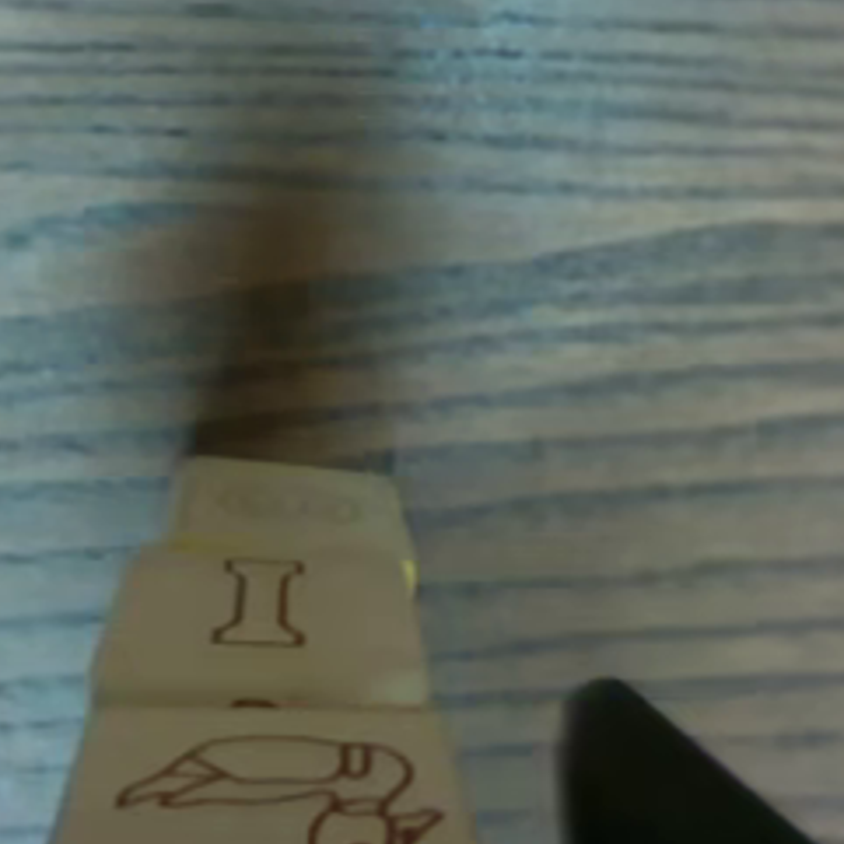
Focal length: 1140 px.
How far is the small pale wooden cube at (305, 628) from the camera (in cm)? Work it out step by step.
Actual size ≈ 3.0 cm
Edges: (106, 628), (418, 628)
Size in pixels = 418 − 106 = 312 px
Distance = focal length × actual size / size in pixels = 1140 × 3.0 / 312 = 11.0 cm
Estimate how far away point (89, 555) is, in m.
0.160
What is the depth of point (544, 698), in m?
0.165
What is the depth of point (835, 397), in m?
0.157
